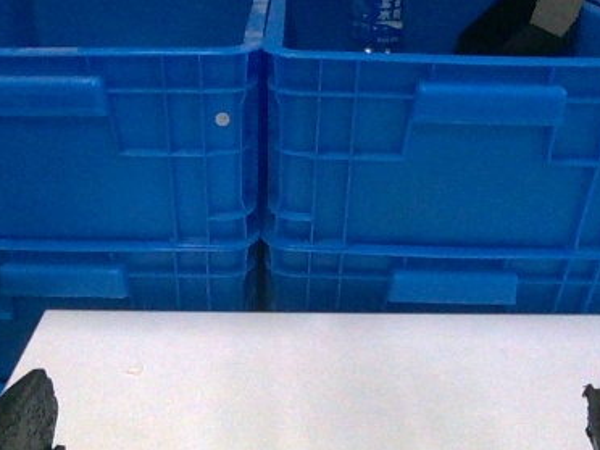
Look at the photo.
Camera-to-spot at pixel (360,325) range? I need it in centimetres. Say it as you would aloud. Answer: fifty-three centimetres
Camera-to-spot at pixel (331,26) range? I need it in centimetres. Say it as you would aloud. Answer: eighty-three centimetres
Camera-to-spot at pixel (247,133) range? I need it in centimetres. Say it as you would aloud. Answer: fifty centimetres
